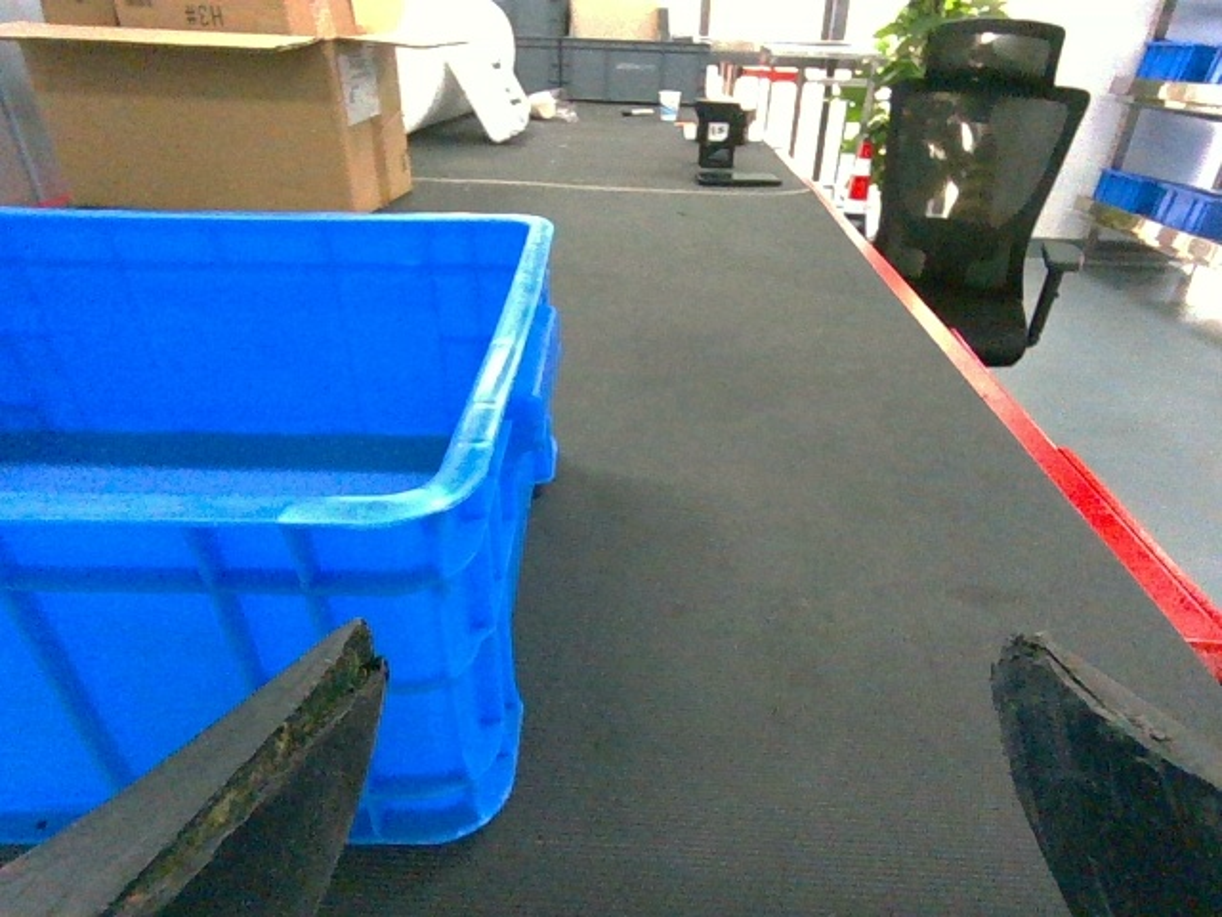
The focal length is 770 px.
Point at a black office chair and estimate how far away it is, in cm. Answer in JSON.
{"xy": [974, 174], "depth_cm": 202.3}
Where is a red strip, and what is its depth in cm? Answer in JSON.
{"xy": [1125, 533], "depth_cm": 51.9}
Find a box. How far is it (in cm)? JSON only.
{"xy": [230, 633], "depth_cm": 23.6}
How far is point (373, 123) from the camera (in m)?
1.16
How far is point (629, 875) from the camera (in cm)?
30.0
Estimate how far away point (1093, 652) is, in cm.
41.1
